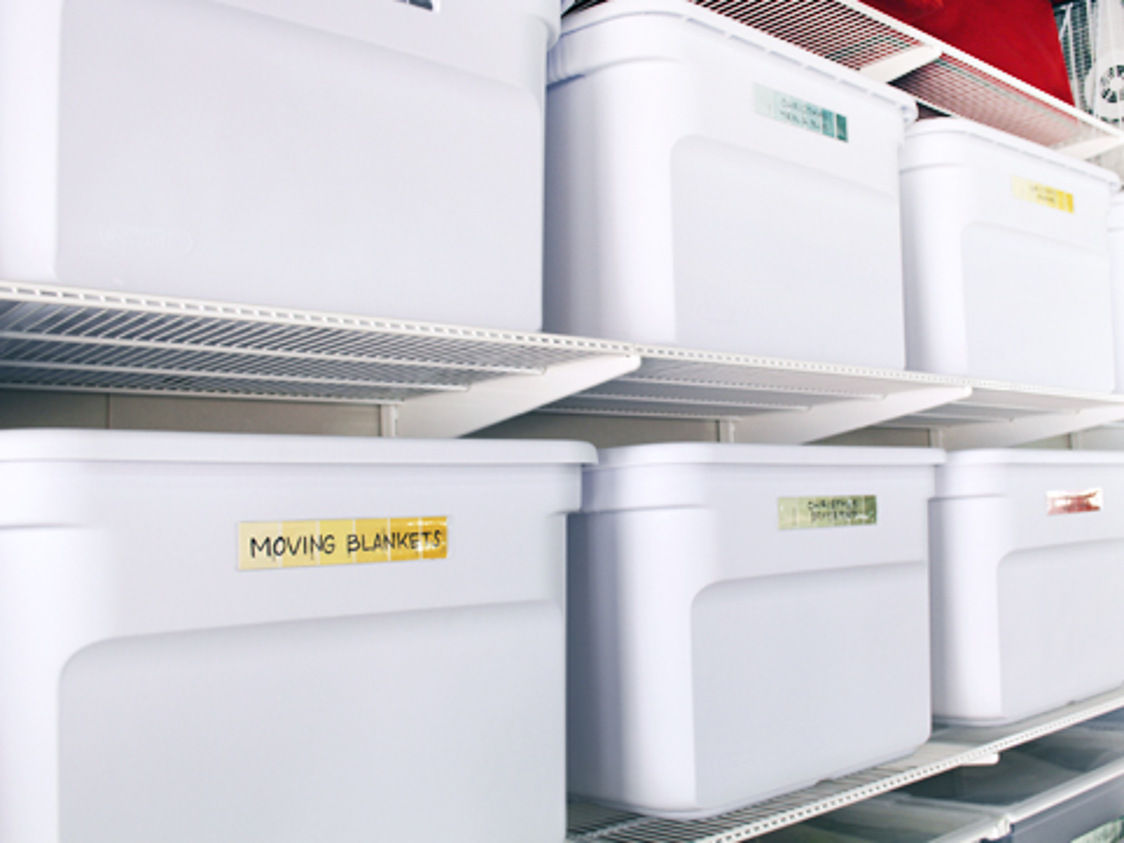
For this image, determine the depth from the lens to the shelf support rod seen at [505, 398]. It's 6.1 ft away.
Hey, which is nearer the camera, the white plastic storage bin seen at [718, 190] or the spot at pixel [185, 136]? The spot at pixel [185, 136] is in front.
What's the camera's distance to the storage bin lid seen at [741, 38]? 6.1 ft or so.
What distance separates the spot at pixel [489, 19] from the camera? 5.3 ft or so.
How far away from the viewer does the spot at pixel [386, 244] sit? Approximately 5.0 ft.
